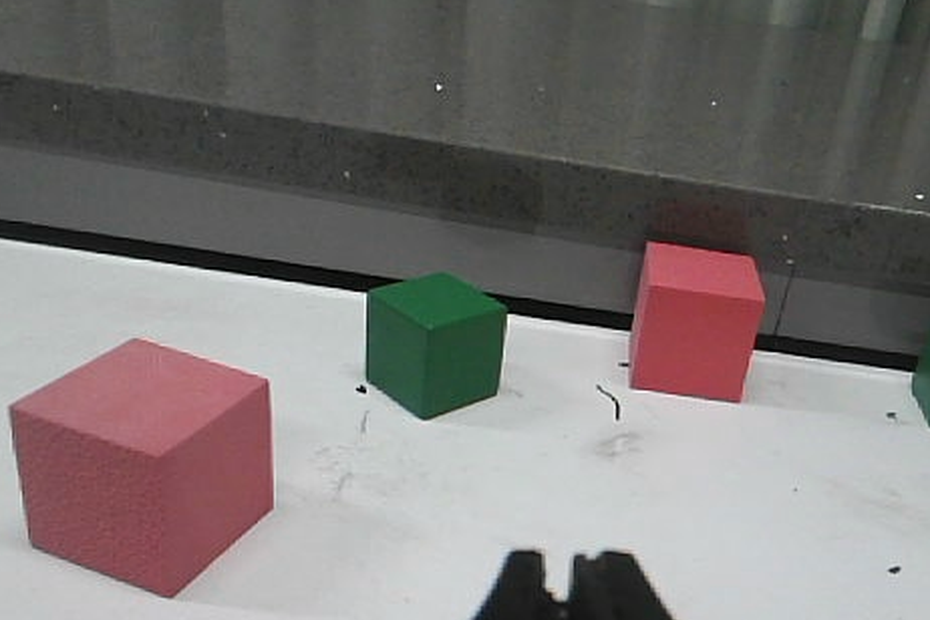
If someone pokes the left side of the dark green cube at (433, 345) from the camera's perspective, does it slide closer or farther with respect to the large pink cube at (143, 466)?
Farther.
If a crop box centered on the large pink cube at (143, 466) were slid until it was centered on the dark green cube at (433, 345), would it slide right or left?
Right.
